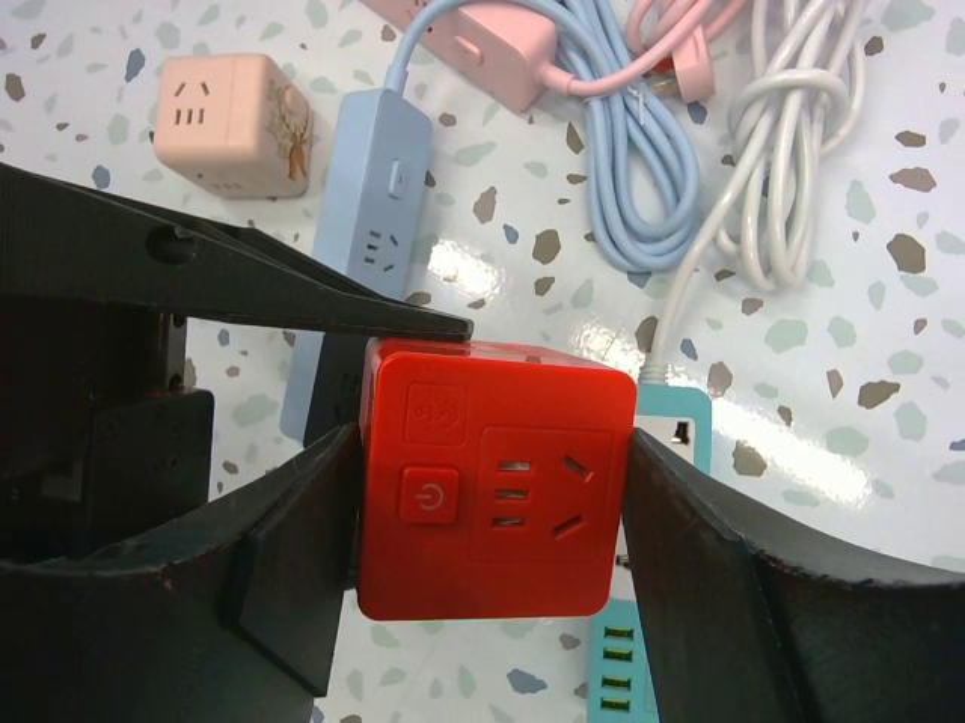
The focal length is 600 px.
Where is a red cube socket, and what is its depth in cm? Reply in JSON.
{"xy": [498, 443], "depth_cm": 12.7}
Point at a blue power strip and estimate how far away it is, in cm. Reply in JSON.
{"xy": [383, 134], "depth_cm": 27.5}
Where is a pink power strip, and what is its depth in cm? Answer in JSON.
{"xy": [501, 44], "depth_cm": 28.1}
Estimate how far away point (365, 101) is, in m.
0.273
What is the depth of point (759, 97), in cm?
25.9
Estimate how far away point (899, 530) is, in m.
0.277
